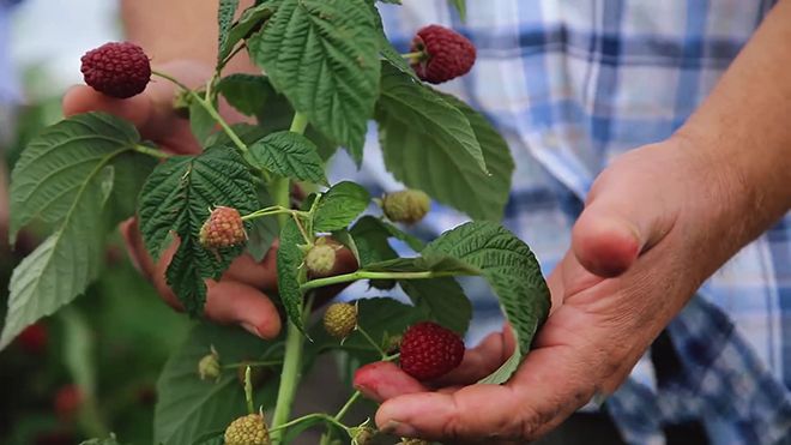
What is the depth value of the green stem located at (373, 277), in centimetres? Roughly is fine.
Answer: 56 centimetres.
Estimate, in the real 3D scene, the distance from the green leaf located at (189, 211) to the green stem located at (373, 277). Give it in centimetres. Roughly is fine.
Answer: 6 centimetres.
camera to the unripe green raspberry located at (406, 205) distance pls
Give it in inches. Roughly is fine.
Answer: 25 inches.
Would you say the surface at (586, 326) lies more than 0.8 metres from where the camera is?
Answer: No.
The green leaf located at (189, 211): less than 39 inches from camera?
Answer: Yes.
